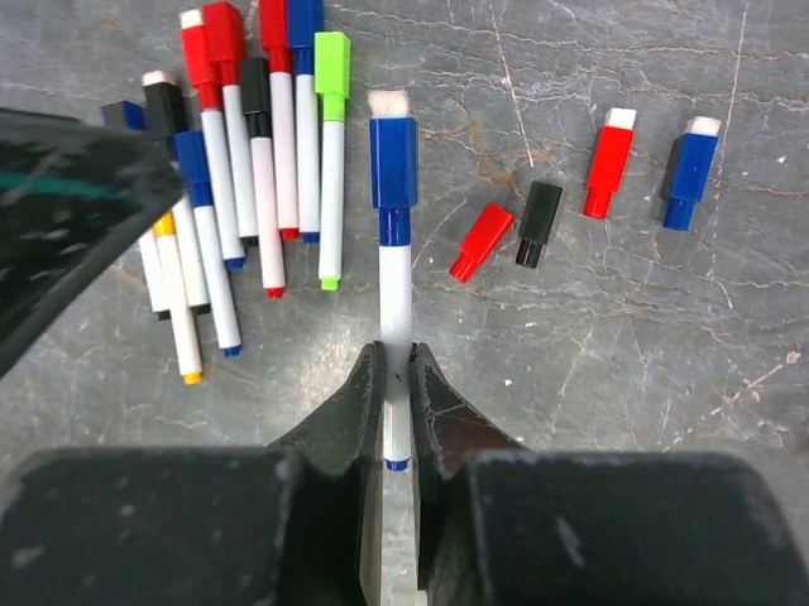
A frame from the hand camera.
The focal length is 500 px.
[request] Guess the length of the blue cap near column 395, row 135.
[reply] roughly 3.3 centimeters
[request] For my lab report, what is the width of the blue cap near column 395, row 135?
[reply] roughly 1.2 centimeters
